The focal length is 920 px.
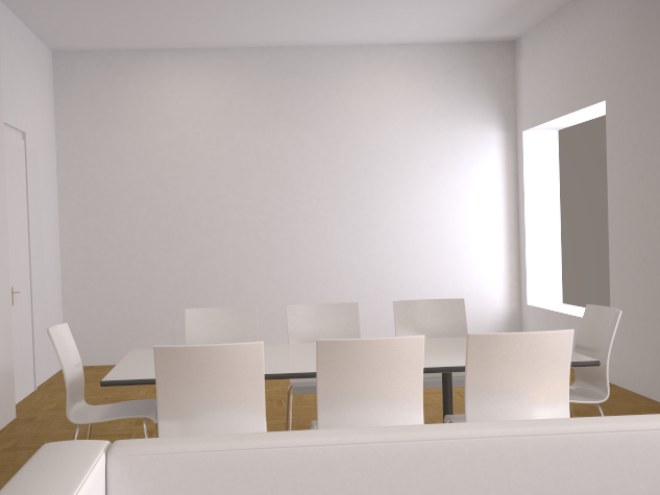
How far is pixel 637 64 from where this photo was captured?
745cm

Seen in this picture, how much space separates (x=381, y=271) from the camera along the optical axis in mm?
10504

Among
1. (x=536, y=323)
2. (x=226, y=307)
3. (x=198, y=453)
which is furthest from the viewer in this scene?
(x=536, y=323)

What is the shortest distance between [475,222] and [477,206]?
0.58 ft

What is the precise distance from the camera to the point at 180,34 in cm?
957

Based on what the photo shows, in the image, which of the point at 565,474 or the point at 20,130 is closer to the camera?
the point at 565,474

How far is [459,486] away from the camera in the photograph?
235 cm

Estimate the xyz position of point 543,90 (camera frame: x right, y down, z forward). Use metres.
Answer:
(2.20, -1.62, 9.68)

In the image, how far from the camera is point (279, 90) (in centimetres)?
1037

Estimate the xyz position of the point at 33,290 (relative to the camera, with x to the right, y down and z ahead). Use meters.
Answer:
(-2.86, 0.41, 8.79)

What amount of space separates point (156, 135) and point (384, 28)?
108 inches

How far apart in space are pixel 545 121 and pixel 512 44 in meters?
1.42

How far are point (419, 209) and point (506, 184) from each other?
1032mm

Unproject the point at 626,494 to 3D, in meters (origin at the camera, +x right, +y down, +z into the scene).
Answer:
(0.75, 0.63, 2.39)

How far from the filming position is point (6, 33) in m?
8.10

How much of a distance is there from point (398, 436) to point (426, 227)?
8.25 m

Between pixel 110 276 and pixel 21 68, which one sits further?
pixel 110 276

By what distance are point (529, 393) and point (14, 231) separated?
211 inches

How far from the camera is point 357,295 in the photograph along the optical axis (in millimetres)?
10482

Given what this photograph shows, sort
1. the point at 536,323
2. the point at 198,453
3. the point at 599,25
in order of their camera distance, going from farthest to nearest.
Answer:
the point at 536,323, the point at 599,25, the point at 198,453

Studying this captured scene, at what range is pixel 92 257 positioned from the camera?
10.2m

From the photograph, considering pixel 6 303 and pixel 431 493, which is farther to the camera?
pixel 6 303

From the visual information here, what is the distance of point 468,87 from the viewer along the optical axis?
1058cm
